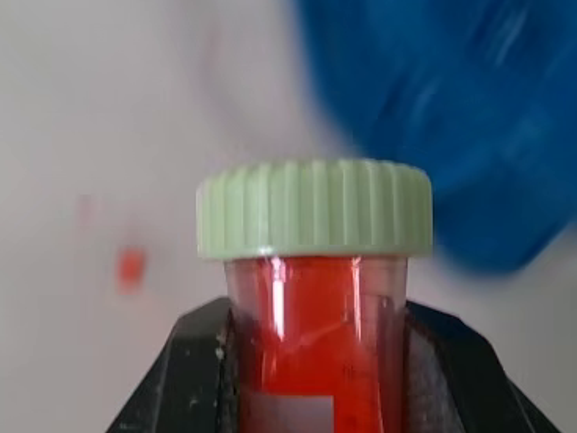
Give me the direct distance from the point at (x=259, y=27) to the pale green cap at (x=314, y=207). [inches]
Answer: 3.3
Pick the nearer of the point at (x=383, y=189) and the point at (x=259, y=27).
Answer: point at (x=383, y=189)
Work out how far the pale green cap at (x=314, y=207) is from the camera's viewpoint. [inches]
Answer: 3.2
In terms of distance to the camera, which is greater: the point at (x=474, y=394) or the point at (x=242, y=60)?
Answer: point at (x=242, y=60)
